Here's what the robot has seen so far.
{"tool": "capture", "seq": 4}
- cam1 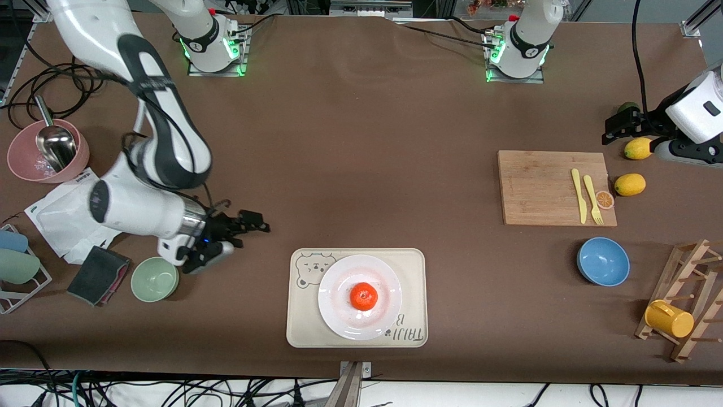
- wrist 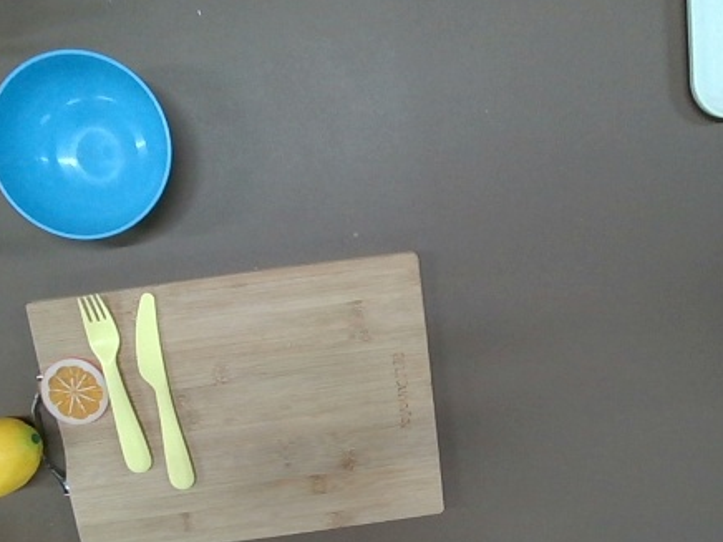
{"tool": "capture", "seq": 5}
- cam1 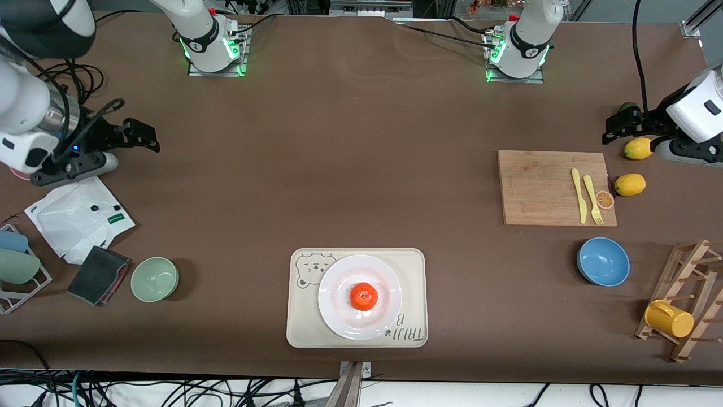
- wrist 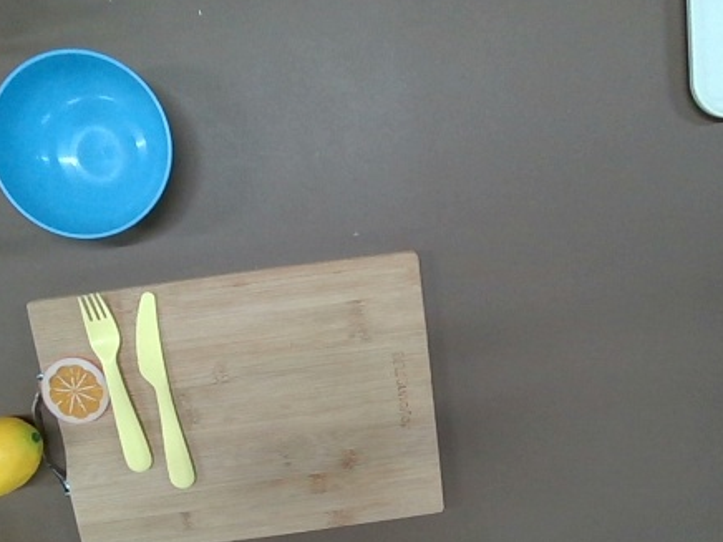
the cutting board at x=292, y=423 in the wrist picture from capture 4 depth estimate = 562 mm
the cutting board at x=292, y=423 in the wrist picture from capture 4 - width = 237 mm
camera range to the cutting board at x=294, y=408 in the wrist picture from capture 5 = 560 mm
